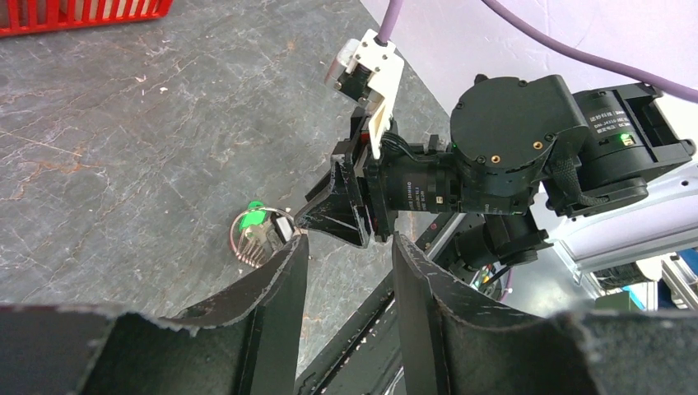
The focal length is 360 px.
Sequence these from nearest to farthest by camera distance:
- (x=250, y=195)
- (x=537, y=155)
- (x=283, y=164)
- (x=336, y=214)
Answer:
(x=537, y=155) → (x=336, y=214) → (x=250, y=195) → (x=283, y=164)

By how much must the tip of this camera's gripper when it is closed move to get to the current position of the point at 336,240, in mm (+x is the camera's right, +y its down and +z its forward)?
(-22, 37, 315)

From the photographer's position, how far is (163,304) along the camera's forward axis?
32.7cm

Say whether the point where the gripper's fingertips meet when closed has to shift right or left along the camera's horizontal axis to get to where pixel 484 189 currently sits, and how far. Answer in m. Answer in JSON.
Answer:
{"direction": "right", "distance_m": 0.084}

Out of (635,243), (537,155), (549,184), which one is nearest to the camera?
(537,155)

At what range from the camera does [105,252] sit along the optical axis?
0.319m

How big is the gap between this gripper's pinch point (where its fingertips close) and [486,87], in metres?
0.123

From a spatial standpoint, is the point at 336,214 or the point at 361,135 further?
the point at 336,214

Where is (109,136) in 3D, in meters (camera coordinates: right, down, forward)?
(-0.252, -0.064, 0.361)

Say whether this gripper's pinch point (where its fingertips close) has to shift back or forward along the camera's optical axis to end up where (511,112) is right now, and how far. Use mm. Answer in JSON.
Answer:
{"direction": "forward", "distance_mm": 44}

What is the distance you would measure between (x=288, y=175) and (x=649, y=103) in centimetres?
36.7

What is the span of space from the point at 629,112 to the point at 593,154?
39 mm

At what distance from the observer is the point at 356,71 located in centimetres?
23.1

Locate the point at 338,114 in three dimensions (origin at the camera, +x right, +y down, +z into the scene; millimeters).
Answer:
(-25, -133, 567)

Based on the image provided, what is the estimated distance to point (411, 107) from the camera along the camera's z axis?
69.3 cm

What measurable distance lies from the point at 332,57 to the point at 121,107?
0.354 m

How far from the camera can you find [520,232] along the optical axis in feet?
1.551

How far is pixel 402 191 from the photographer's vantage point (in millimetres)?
275

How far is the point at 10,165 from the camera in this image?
1.004 feet

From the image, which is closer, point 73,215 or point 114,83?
point 73,215

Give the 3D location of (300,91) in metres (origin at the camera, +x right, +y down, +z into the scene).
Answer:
(-0.082, -0.162, 0.541)

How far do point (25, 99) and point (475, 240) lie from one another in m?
0.563

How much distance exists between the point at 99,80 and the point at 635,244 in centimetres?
92.4

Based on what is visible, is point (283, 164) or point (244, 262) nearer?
point (244, 262)

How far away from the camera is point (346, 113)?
57.9 centimetres

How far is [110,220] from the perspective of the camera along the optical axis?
0.331 metres

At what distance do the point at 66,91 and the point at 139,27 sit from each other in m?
0.130
